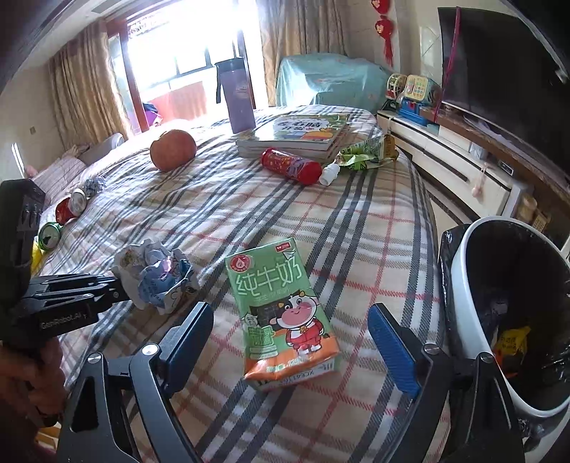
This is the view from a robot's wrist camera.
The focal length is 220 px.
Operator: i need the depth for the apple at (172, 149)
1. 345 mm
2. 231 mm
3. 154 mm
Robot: 1
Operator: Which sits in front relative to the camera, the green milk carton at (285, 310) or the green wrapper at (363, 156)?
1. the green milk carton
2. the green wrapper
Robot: 1
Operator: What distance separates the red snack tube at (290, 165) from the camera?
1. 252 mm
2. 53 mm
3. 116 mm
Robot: 1
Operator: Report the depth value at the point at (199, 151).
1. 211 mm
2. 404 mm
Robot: 2
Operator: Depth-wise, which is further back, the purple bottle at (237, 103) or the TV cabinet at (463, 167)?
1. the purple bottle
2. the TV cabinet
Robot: 2
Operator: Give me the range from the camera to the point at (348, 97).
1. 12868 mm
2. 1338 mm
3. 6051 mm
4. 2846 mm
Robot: 2
